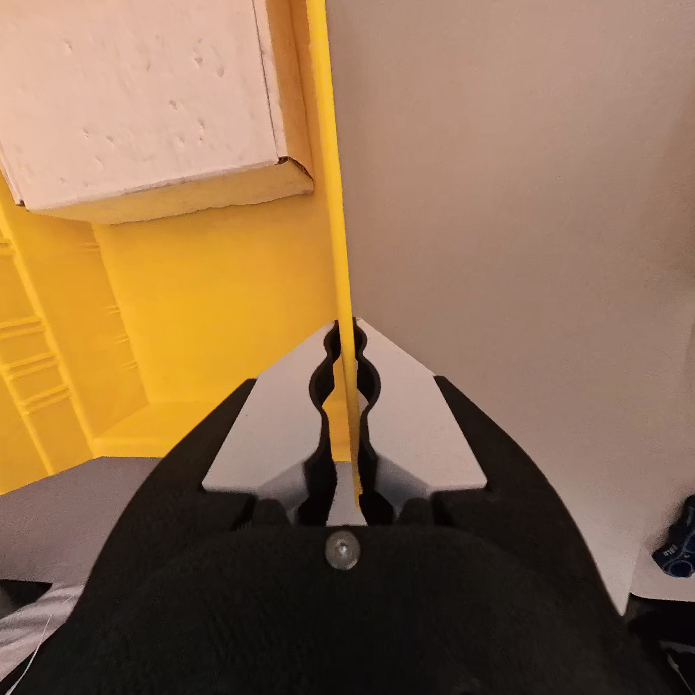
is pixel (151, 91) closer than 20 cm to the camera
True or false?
true

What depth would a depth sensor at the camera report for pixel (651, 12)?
14.0 cm

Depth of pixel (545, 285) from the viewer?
18.2 cm

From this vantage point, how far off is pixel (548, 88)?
15.3 cm

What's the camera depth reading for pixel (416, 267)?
19.0 cm

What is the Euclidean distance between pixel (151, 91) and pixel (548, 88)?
19.6 cm

